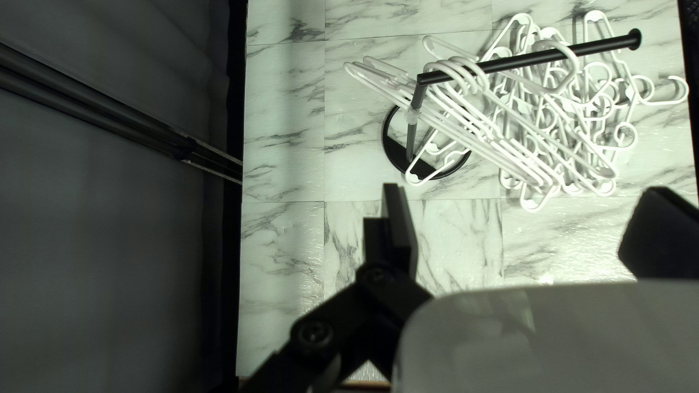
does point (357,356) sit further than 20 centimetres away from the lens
no

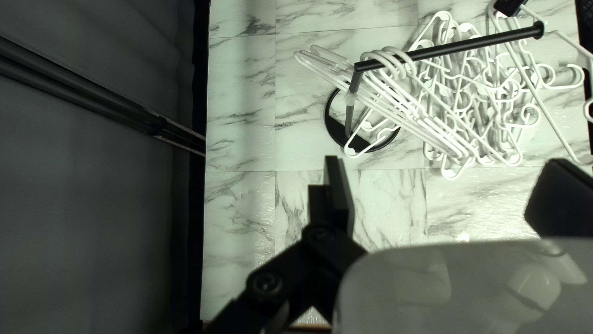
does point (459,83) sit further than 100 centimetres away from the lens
no

